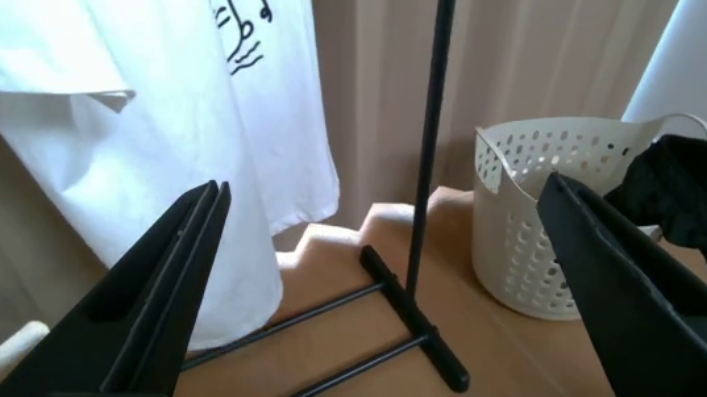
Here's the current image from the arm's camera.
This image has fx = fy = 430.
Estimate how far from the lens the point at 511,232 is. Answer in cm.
84.4 cm
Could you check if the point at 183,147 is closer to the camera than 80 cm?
yes
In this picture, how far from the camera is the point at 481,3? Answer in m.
0.927 m
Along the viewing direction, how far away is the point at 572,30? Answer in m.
1.087 m
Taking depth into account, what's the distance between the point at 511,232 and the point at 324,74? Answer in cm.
48.6 cm
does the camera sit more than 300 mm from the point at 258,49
yes
